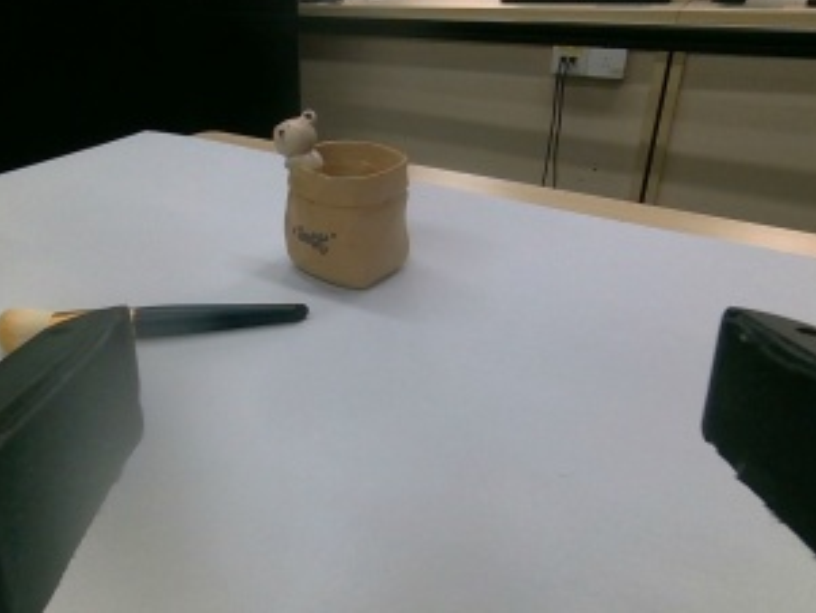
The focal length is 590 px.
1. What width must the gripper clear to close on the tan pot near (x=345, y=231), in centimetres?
7.7 centimeters
